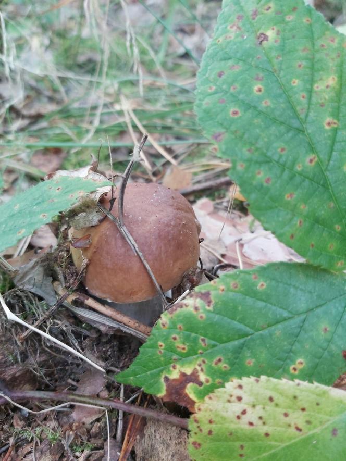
**The bolete mushroom at pixel (152, 239) is less than 200 mm from camera, true? True or false?**
false

**the depth at the dry stick at pixel (121, 220) in millimeters? Digits only.**
249

**How much larger is the depth of the dry brown leaf at pixel (89, 389) than that of pixel (237, 297) in millimeters? Digits only.**
51

**Guess how far pixel (267, 371) is from the lens. (Unit: millimeters) Digits only.**
206

**Is pixel (341, 265) nearer than 100 mm to the camera or not? True or false?**
false

**Estimate the distance between the camera and pixel (197, 354). (Unit: millimeters) Digits only.**
210

